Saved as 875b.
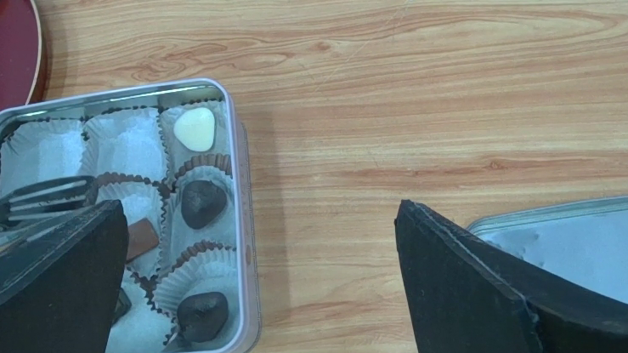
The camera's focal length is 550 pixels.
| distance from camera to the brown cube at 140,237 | 37.2 centimeters |
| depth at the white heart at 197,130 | 39.4 centimeters |
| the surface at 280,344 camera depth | 36.5 centimeters |
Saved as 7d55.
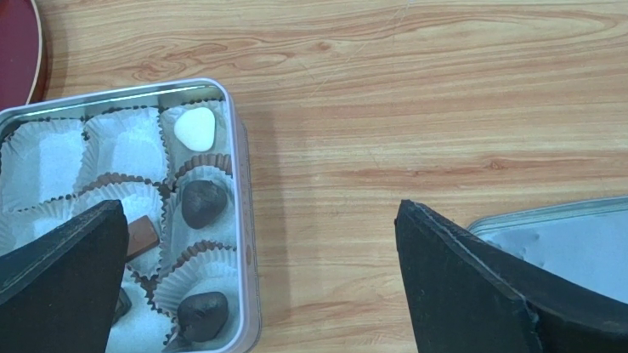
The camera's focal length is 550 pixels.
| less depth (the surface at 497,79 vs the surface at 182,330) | the surface at 182,330 |
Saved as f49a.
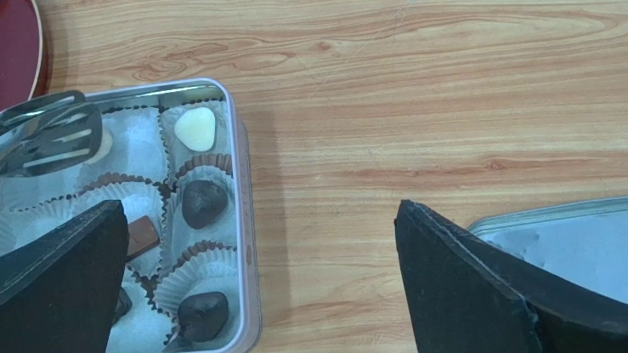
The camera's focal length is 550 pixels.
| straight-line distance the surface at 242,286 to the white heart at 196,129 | 12.7 centimeters |
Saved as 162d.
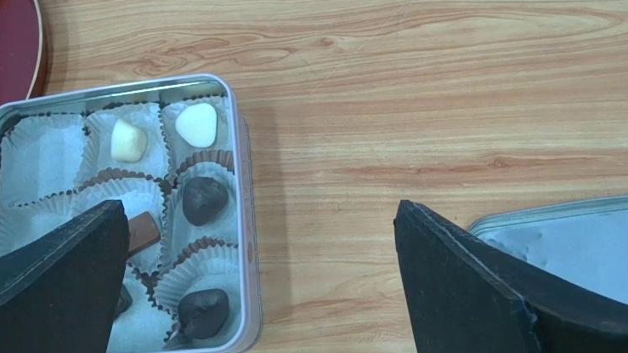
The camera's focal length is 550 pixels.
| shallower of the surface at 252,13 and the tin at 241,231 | the tin at 241,231 |
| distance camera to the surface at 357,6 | 44.7 centimeters |
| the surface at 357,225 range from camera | 38.7 centimeters |
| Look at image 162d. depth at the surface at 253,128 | 41.7 centimeters |
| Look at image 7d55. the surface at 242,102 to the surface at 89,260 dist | 32.2 centimeters |
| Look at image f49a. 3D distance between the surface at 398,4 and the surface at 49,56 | 30.3 centimeters |
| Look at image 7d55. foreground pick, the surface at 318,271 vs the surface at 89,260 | the surface at 89,260 |
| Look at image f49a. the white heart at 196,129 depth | 39.5 centimeters |
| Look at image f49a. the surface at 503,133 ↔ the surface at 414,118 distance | 6.3 centimeters |
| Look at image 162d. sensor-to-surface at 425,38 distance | 43.3 centimeters |
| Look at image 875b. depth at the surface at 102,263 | 12.5 centimeters |
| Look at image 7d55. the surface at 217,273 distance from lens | 35.8 centimeters |
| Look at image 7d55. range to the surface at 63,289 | 10.2 centimeters |
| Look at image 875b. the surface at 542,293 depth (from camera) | 8.7 centimeters |
